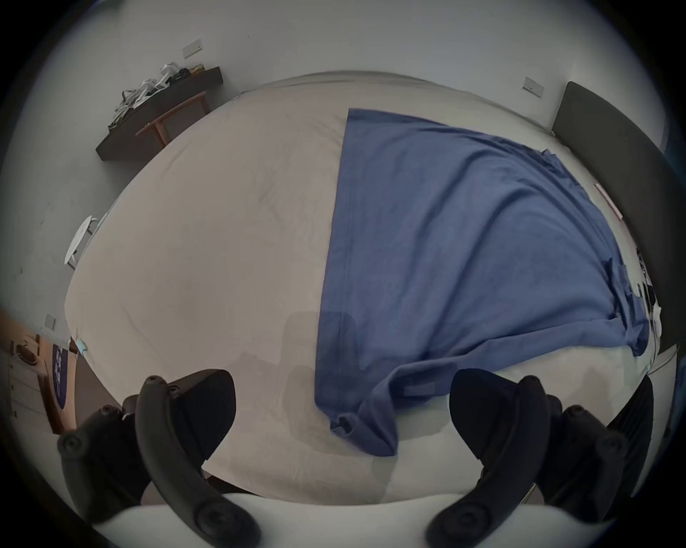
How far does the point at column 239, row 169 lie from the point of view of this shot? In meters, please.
0.257 m
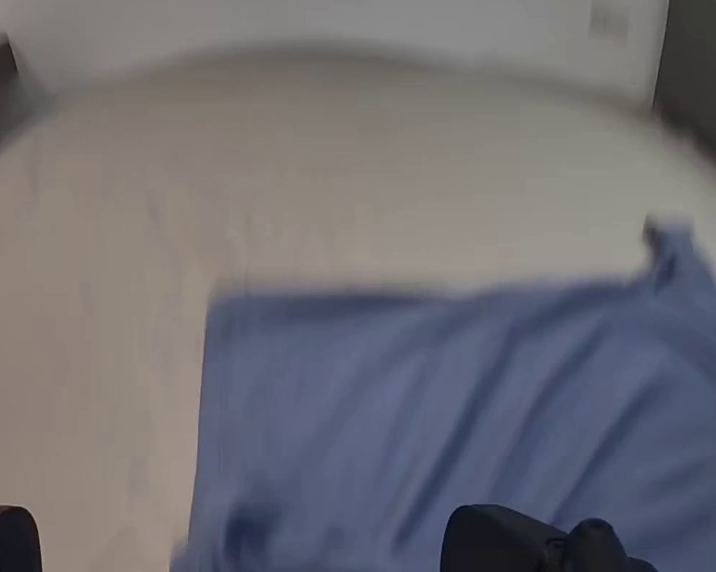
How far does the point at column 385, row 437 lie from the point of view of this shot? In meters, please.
0.287 m
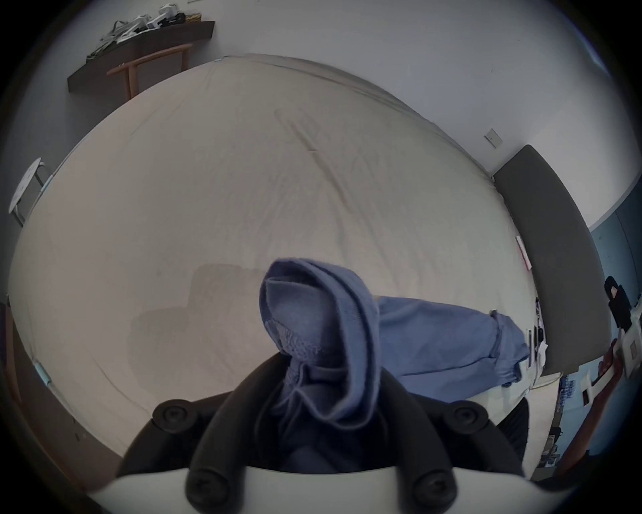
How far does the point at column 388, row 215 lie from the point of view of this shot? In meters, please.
0.295 m
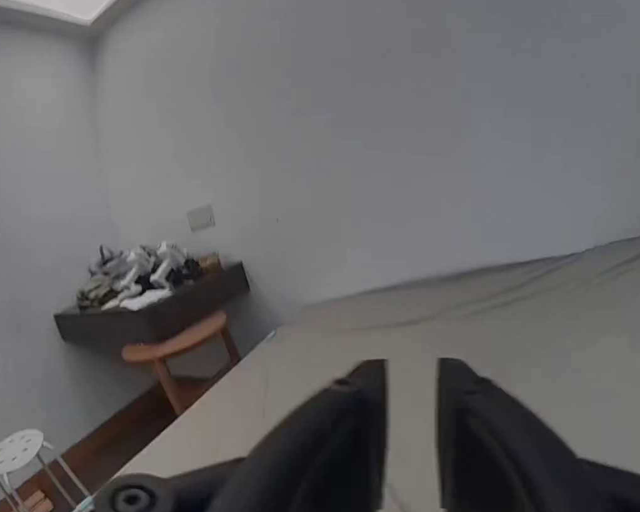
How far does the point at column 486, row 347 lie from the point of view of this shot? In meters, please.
0.789 m
